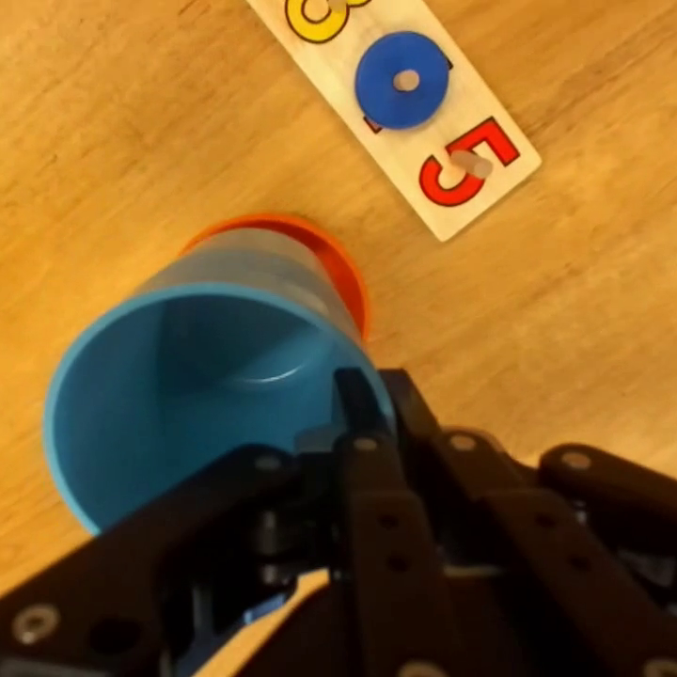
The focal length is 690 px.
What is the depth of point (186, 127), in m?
0.317
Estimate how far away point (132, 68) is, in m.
0.311
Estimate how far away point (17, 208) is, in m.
0.337
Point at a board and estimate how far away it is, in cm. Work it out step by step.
Location: (328, 31)
Opposite edges: (346, 122), (452, 38)
Size in pixels = √((452 − 346)² + (122 − 38)²) = 135 px
Real size ≈ 5.4 cm
Depth = focal length × real size ÷ size in pixels = 690 × 5.4 ÷ 135 = 27.6 cm
